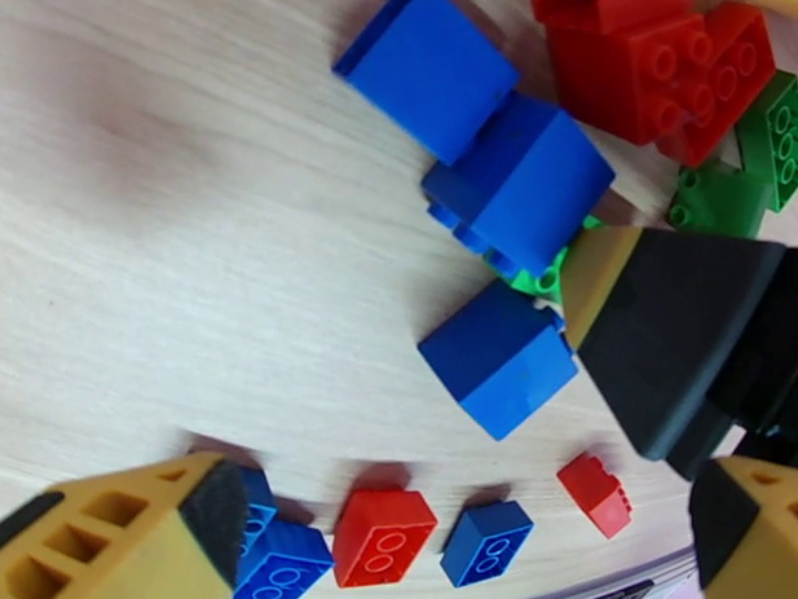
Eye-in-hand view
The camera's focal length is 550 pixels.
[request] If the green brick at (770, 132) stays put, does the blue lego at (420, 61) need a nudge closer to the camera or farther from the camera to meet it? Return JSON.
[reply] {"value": "farther"}
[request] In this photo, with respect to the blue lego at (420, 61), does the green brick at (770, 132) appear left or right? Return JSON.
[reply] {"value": "right"}
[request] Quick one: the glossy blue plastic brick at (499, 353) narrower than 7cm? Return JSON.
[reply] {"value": true}
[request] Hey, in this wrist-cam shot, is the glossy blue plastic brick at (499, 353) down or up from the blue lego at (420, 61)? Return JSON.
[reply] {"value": "down"}
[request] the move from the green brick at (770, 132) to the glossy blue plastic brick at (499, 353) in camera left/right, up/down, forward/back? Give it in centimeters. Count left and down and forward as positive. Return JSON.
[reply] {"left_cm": 12.1, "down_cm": 8.0, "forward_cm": -4.0}
